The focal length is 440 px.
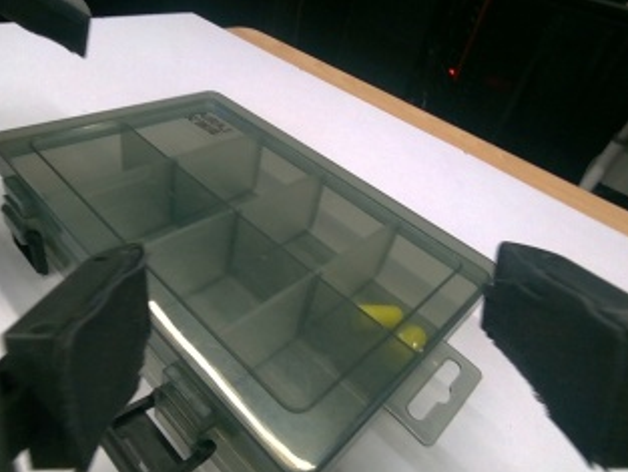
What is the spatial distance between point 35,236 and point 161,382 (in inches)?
3.69

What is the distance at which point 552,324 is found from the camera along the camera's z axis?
7.5 cm

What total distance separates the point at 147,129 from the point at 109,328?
0.199 meters

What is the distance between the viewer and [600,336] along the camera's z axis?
0.217 feet

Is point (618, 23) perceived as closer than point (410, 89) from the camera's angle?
Yes

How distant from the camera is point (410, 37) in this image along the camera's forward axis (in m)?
1.420

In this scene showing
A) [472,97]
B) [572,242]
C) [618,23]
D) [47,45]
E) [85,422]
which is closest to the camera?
[85,422]

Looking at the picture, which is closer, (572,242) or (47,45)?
(572,242)

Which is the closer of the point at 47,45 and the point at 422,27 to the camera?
the point at 47,45

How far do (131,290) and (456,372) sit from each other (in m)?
0.166

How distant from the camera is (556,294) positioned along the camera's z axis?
74 millimetres

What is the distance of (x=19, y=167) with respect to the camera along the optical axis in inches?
6.97

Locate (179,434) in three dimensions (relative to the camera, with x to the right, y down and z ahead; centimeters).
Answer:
(-4.0, 5.9, 12.6)

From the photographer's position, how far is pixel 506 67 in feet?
5.945

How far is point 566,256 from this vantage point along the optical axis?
0.304 meters

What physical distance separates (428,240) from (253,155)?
0.112 metres

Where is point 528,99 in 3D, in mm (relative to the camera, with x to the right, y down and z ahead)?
(762, -488, 1615)

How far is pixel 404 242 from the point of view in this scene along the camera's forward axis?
21.2 centimetres

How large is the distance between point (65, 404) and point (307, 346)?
13.6cm

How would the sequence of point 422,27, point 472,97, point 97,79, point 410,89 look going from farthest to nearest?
point 472,97 > point 410,89 > point 422,27 > point 97,79

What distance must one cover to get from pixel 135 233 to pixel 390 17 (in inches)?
55.43

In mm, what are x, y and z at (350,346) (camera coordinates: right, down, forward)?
(13, 39, 157)

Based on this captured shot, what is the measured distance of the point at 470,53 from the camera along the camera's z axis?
1852 mm
